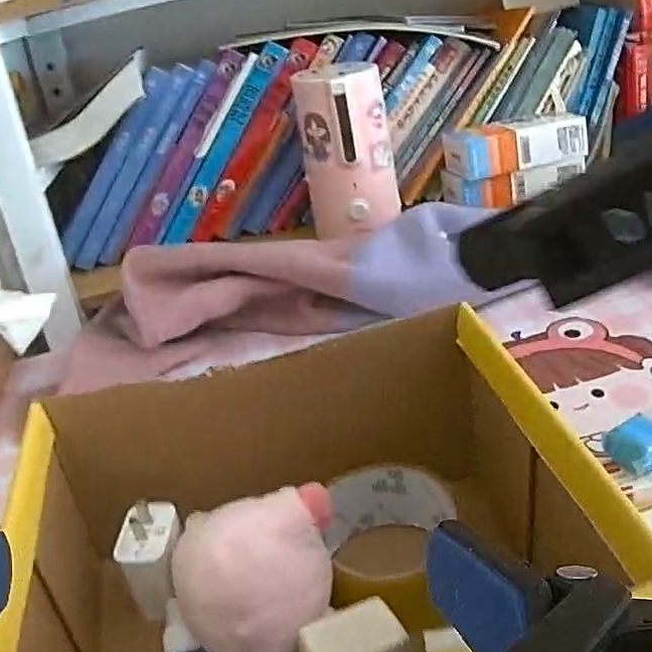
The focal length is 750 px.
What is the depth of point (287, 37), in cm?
69.2
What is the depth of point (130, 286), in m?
0.62
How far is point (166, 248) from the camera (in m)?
0.65
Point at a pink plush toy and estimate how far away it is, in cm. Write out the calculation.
Pixel: (249, 559)
Edges: (177, 599), (331, 563)
Apparent size = sqrt((331 - 177)^2 + (599 - 563)^2) = 158 px
True size: about 6.9 cm
Depth = focal length * true size / apparent size = 750 * 6.9 / 158 = 32.8 cm
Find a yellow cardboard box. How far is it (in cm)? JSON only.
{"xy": [428, 390], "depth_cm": 39.6}
